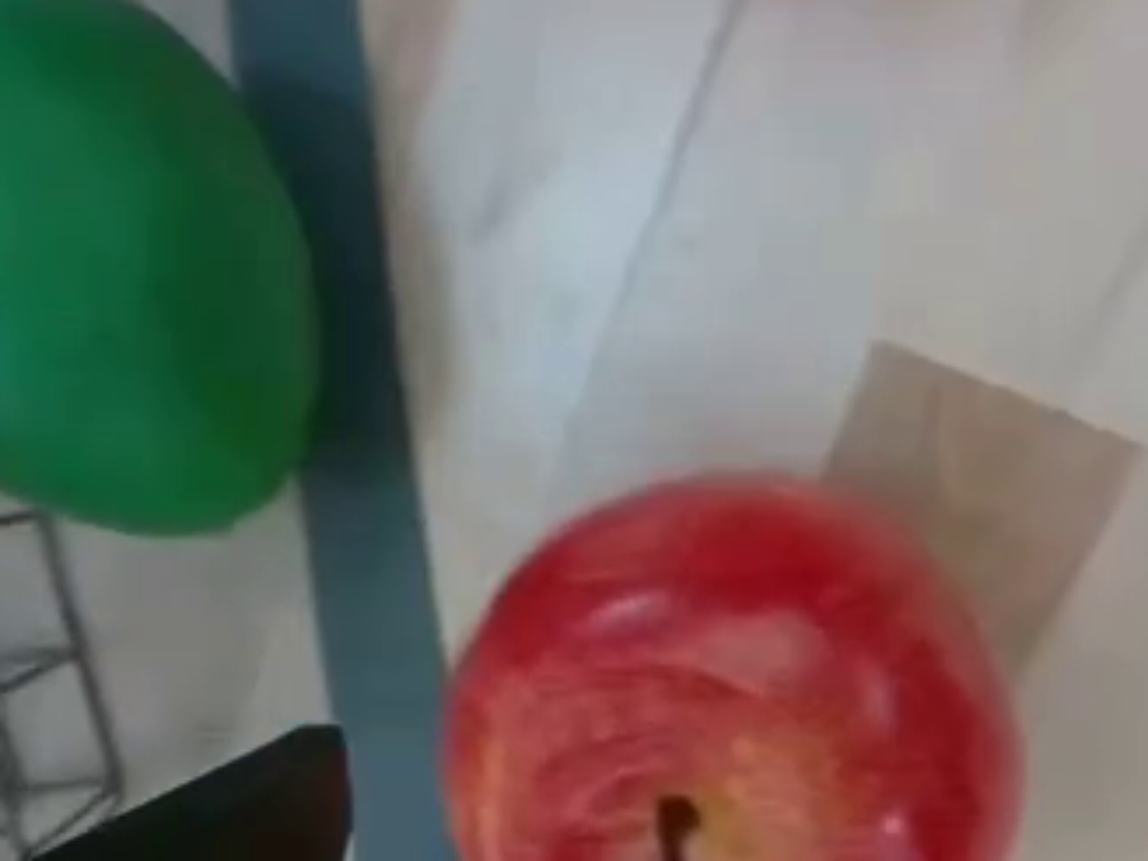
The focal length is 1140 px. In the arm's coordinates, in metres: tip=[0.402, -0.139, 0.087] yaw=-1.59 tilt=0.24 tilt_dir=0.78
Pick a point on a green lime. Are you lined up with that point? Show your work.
Green lime: pixel (57, 236)
Where the gripper would land: (781, 701)
Error right in the picture: about -0.095 m
Error up in the picture: about 0.056 m
Picture right, in the arm's axes = (cos(yaw), sin(yaw)) = (cos(-1.59), sin(-1.59)) = (-0.019, -1.000)
Picture up, in the arm's axes = (-sin(yaw), cos(yaw)) = (1.000, -0.019)
Move = error right * picture right + error up * picture up = -0.095 * (-0.019, -1.000) + 0.056 * (1.000, -0.019) = (0.058, 0.094) m
Goal = tip + move = (0.402, -0.139) + (0.058, 0.094) = (0.460, -0.045) m
Distance to move = sqrt(0.058^2 + 0.094^2) = 0.110 m
Lined up (within 0.02 m)? 0.110 >= 0.02, so no
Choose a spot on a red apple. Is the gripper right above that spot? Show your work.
Red apple: pixel (729, 761)
Where the gripper would land: (781, 701)
Error right in the picture: about -0.006 m
Error up in the picture: about -0.008 m
Picture right, in the arm's axes = (cos(yaw), sin(yaw)) = (cos(-1.59), sin(-1.59)) = (-0.019, -1.000)
Picture up, in the arm's axes = (-sin(yaw), cos(yaw)) = (1.000, -0.019)
Move = error right * picture right + error up * picture up = -0.006 * (-0.019, -1.000) + (-0.008) * (1.000, -0.019) = (-0.008, 0.006) m
Goal = tip + move = (0.402, -0.139) + (-0.008, 0.006) = (0.394, -0.133) m
Distance to move = sqrt((-0.008)^2 + 0.006^2) = 0.010 m
Lined up (within 0.02 m)? 0.010 < 0.02, so yes
